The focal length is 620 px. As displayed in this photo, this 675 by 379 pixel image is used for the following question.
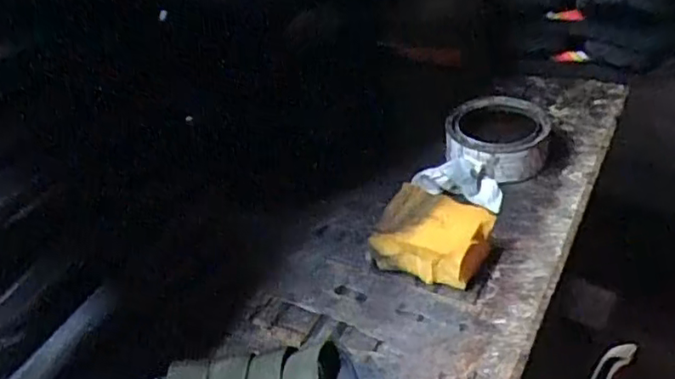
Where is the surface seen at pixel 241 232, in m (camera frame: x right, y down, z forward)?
(-0.087, 0.039, 0.560)

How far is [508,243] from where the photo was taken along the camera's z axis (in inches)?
21.96

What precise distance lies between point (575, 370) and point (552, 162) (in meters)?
0.666

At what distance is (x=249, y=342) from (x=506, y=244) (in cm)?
24.3

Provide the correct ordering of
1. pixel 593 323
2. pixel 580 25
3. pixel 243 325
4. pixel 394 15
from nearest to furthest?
pixel 243 325, pixel 580 25, pixel 394 15, pixel 593 323

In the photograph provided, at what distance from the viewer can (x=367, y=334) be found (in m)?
0.496

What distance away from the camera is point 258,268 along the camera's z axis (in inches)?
21.96

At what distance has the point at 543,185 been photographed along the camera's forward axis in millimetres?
617

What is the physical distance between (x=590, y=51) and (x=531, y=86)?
79mm

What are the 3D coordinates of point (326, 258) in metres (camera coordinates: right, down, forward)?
(-0.010, 0.064, 0.565)

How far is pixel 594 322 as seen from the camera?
1.146 meters

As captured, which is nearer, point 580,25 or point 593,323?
point 580,25

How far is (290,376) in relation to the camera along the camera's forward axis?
0.420 m

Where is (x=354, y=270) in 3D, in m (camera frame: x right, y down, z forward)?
(0.016, 0.072, 0.549)

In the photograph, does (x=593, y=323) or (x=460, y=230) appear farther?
(x=593, y=323)

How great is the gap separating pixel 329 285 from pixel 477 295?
0.127 metres

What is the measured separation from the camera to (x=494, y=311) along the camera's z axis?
0.501 meters

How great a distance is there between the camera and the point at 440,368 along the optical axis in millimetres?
466

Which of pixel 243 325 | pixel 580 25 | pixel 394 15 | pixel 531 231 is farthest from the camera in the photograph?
pixel 394 15

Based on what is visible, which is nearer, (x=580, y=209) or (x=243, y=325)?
(x=243, y=325)

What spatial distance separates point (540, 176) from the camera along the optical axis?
622mm

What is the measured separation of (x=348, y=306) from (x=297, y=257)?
76 millimetres

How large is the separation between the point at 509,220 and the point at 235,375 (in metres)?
0.296
